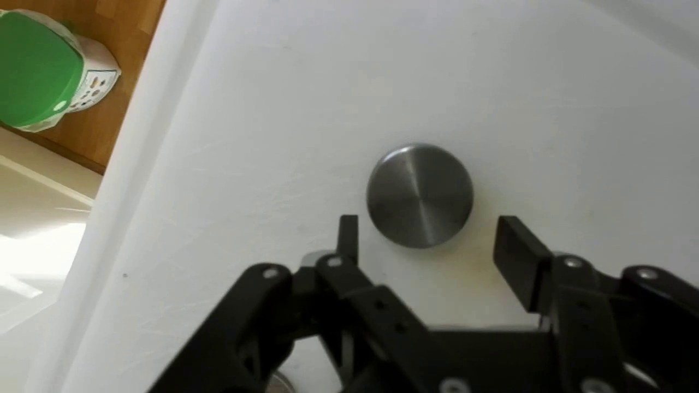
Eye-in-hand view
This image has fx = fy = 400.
Prompt: gripper aperture needed for the lid-like metal disc?
[A] 4 cm
[B] 3 cm
Response: A

